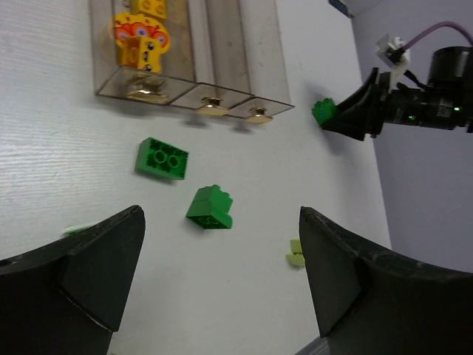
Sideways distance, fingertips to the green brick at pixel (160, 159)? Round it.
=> I'd say 0.07 m to the left.
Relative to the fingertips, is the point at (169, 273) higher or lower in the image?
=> In the image, the point at (169, 273) appears lower than the fingertips.
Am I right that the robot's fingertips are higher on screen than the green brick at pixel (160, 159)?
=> No.
